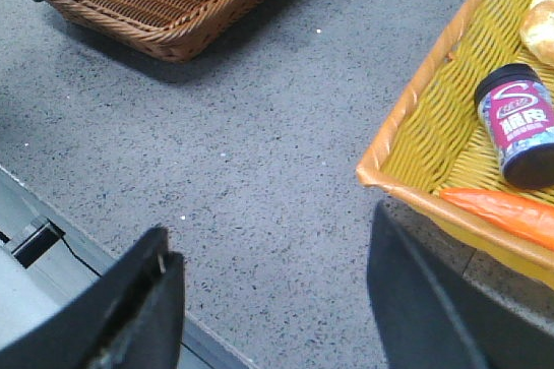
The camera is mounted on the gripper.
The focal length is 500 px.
the brown wicker basket near (162, 16) forward distance from tips along the gripper's axis	42 cm.
the yellow basket near (431, 146) forward distance from tips along the gripper's axis	22 cm.
the yellow basket near (431, 146) horizontal offset from tool tip	Right by 11 cm.
